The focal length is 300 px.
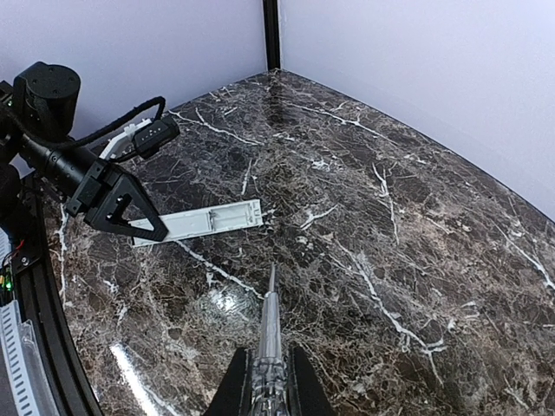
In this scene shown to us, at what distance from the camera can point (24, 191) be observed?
498 millimetres

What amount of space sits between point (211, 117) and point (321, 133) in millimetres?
245

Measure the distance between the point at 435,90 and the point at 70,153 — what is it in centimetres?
62.2

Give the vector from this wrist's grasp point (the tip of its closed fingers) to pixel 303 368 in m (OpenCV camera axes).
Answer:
(0.009, -0.006, -0.018)

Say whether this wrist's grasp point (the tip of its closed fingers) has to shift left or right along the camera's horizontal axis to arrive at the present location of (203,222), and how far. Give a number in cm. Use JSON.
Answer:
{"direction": "left", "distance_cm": 7.3}

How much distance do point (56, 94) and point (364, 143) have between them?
495mm

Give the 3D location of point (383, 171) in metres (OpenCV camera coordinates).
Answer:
(0.195, -0.064, 0.478)

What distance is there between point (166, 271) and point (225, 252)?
0.083 meters

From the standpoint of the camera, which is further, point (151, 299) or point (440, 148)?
point (440, 148)

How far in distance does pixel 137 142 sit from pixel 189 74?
49.9 centimetres

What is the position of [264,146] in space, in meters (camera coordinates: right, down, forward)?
(-0.009, -0.113, 0.538)

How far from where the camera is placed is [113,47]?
0.533 meters

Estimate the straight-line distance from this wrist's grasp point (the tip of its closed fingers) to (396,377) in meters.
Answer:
0.250

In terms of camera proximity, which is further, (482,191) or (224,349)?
(482,191)

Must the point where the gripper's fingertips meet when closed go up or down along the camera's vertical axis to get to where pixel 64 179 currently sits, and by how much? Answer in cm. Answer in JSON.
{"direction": "up", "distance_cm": 8.2}

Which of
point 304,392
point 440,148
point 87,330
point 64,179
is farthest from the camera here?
point 440,148

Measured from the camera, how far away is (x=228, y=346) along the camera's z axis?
0.986ft

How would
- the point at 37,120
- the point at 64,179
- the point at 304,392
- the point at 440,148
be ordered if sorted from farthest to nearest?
the point at 440,148 > the point at 64,179 > the point at 37,120 > the point at 304,392

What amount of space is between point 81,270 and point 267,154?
363 millimetres

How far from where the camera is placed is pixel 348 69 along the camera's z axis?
2.142 ft

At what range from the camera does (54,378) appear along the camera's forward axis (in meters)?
0.260

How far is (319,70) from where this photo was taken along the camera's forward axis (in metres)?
0.728

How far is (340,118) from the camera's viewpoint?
59.7 centimetres

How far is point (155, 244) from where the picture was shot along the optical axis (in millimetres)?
398

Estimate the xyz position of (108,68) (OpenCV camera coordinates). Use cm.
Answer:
(-36.3, -31.8, 55.4)

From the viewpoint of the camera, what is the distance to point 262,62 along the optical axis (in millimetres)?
832
